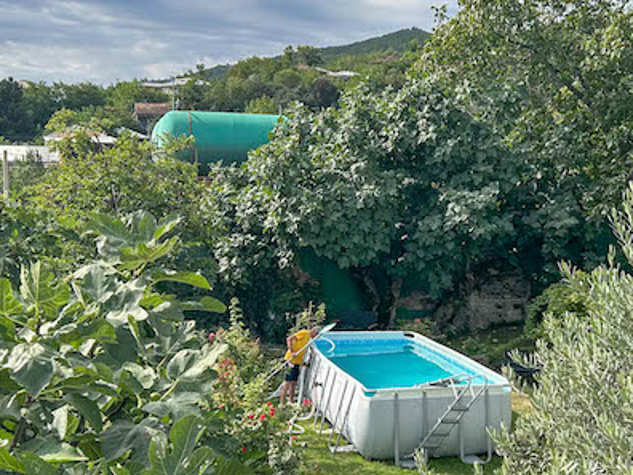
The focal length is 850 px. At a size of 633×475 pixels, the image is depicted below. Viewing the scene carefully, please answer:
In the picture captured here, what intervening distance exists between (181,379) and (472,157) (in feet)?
46.7

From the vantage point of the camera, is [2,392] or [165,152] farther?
[165,152]

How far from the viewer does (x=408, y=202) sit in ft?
52.7

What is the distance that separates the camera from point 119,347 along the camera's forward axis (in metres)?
2.12

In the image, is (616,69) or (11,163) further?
(11,163)

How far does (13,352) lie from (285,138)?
47.1 feet

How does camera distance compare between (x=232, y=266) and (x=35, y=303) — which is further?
(x=232, y=266)

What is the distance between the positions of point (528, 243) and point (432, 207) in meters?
2.16

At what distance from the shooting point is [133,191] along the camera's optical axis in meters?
13.9

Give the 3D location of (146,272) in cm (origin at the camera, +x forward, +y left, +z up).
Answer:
(235, 45, -10)

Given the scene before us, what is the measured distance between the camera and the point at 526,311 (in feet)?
52.3

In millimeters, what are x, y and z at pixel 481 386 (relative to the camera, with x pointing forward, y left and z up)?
(10754, -2140, -1923)

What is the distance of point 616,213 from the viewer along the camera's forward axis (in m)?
3.75

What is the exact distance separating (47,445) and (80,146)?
43.7 feet

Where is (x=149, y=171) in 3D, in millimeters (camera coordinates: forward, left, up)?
(14202, 2649, 1026)

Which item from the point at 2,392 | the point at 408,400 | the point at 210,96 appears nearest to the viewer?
the point at 2,392

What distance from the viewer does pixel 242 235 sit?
619 inches

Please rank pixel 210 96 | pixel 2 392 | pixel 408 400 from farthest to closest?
pixel 210 96 → pixel 408 400 → pixel 2 392

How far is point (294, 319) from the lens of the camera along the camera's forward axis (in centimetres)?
1584

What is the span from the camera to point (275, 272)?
1596 centimetres

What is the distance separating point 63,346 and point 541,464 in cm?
251

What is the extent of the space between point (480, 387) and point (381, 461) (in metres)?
1.66

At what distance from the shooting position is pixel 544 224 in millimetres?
15634
